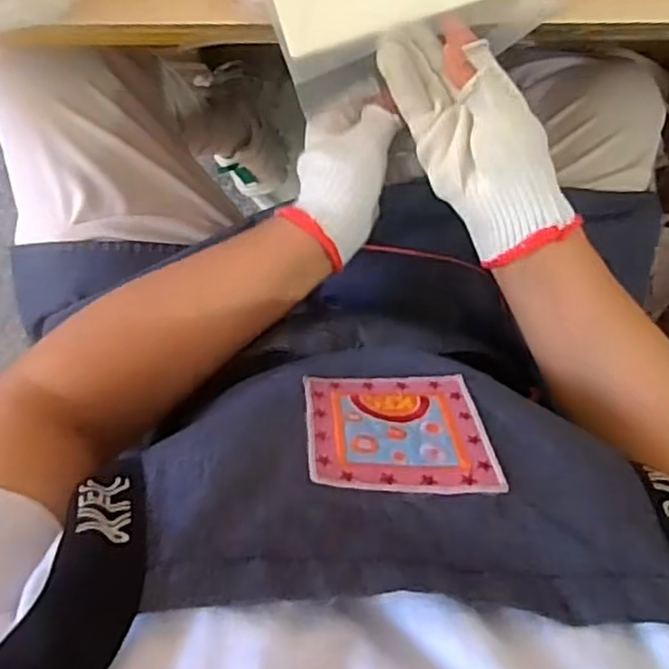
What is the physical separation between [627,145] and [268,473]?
43.5cm

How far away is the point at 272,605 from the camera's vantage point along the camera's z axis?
235 millimetres

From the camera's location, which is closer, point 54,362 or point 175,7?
point 54,362

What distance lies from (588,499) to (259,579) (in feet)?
0.463

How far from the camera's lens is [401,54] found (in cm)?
42.0

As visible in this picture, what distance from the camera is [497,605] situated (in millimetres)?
248

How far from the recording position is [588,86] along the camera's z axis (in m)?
0.566

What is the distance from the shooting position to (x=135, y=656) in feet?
0.706

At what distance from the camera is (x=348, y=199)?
430 mm

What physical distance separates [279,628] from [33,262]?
408 millimetres

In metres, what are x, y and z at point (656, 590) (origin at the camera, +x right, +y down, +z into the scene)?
(0.112, 0.086, 0.257)

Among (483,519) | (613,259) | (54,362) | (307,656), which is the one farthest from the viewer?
(613,259)

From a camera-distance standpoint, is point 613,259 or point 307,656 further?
point 613,259

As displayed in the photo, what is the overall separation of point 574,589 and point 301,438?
0.117 metres

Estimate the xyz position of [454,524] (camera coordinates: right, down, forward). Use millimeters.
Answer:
(46, 70, 279)

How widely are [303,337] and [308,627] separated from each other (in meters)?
0.228

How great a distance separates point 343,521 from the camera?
0.886 ft

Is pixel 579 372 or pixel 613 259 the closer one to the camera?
pixel 579 372

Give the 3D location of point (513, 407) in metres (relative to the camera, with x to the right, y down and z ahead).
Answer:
(0.089, 0.033, 0.348)

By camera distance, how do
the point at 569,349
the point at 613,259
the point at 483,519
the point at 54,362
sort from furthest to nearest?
the point at 613,259 → the point at 569,349 → the point at 54,362 → the point at 483,519

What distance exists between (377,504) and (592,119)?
42.4 cm

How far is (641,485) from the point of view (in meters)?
0.317

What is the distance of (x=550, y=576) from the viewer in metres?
0.261
